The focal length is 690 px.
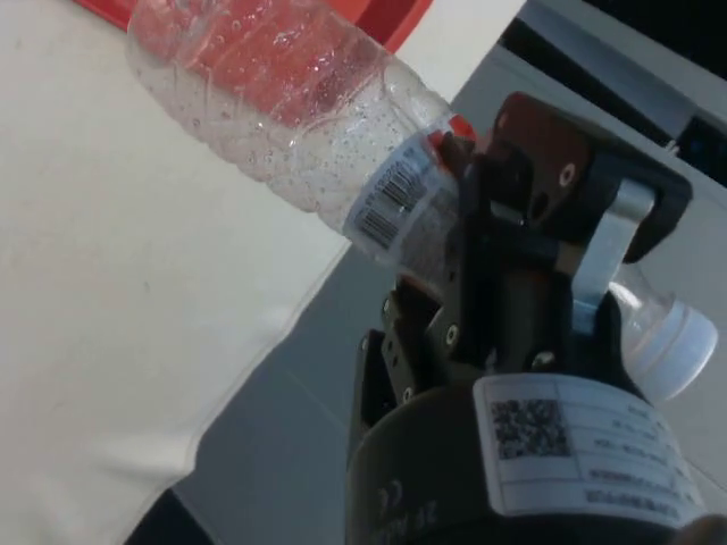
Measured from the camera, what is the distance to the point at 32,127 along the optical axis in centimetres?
40.9

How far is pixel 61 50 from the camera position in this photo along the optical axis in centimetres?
39.1

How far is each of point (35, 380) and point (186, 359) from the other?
172mm

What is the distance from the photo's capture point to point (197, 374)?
74.9 centimetres

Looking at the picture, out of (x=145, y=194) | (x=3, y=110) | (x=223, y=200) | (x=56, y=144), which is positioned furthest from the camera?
(x=223, y=200)

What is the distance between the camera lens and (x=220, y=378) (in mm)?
795

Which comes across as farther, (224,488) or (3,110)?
(224,488)

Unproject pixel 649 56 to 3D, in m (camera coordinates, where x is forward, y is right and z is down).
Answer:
(1.393, 0.566, -0.457)

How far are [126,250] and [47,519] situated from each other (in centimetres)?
35.3

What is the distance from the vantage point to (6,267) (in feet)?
1.52

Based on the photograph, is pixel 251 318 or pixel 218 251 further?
pixel 251 318

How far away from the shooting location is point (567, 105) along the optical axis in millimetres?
1301

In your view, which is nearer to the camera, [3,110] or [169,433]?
[3,110]

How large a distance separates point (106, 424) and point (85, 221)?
0.888 ft

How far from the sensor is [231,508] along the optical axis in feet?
5.06

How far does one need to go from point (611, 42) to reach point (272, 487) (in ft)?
3.85

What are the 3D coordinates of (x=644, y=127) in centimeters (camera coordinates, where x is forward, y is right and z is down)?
(129.0, 51.6, -29.1)

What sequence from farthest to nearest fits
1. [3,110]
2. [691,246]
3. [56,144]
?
[691,246], [56,144], [3,110]

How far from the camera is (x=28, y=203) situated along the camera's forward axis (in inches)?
17.41

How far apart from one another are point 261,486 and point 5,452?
973mm

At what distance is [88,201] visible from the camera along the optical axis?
477 millimetres

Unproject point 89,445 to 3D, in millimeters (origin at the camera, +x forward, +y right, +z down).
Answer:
(683, -271, 158)

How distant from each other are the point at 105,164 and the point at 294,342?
3.480 feet
